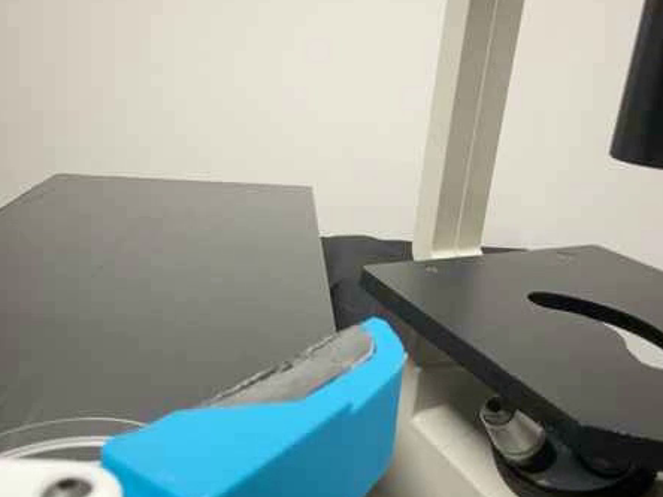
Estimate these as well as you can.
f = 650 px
the spot at (84, 230) compared to the spot at (384, 211), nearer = The spot at (84, 230).
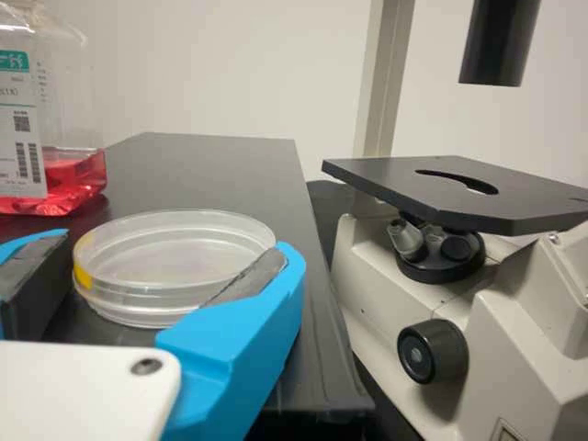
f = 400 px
the spot at (420, 124) compared to the spot at (174, 191), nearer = The spot at (174, 191).
